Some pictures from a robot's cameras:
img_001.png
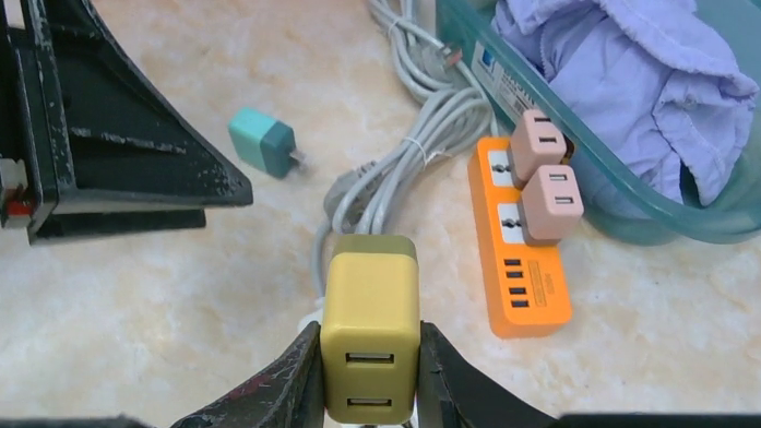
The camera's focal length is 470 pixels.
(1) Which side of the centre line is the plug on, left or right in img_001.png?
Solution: left
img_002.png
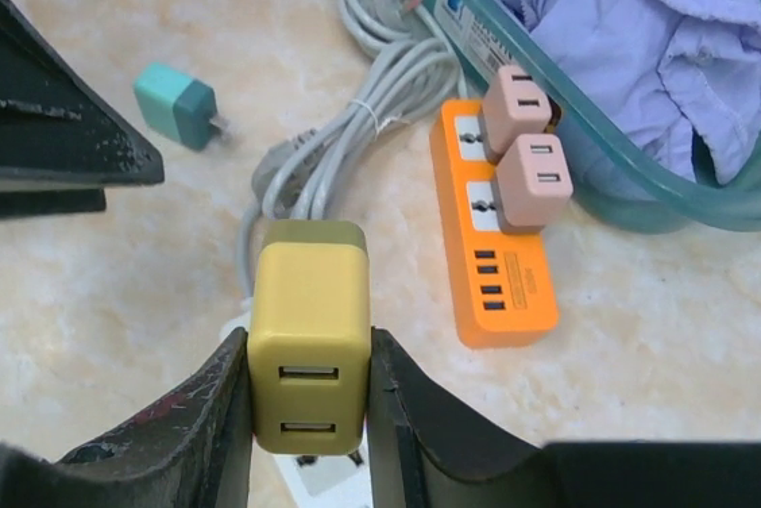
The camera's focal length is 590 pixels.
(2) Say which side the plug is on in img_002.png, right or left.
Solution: left
